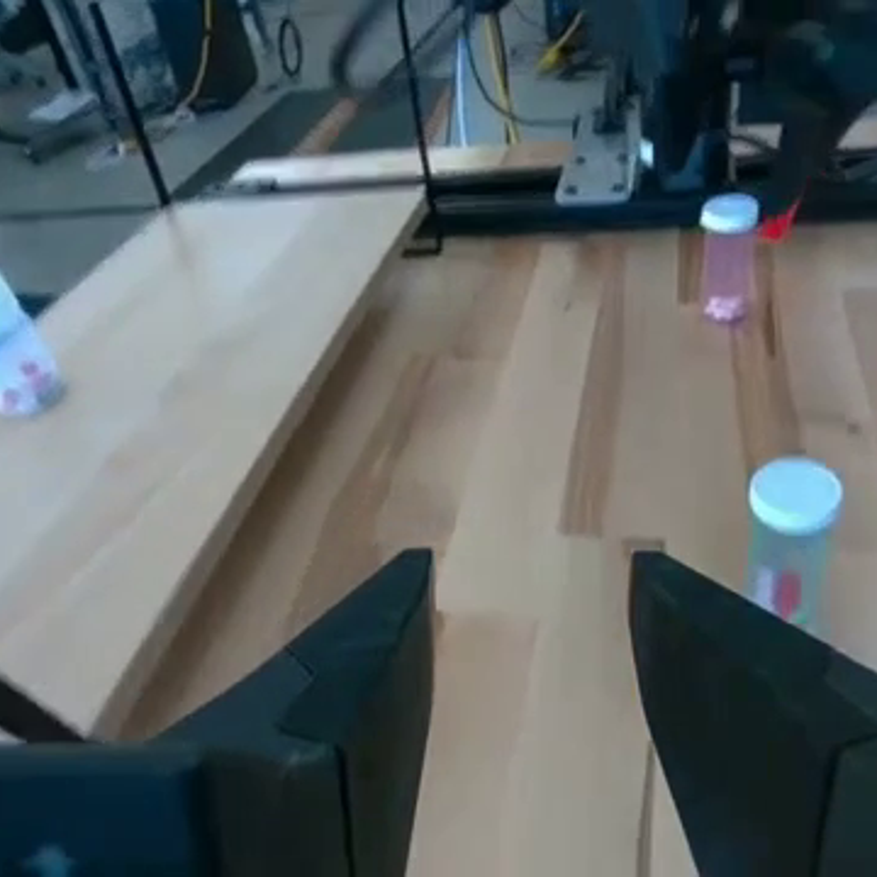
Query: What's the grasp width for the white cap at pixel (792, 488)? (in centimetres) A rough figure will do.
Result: 3 centimetres
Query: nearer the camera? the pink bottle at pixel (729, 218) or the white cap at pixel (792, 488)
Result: the white cap
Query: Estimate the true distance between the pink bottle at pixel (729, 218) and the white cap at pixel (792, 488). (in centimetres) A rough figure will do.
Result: 19 centimetres
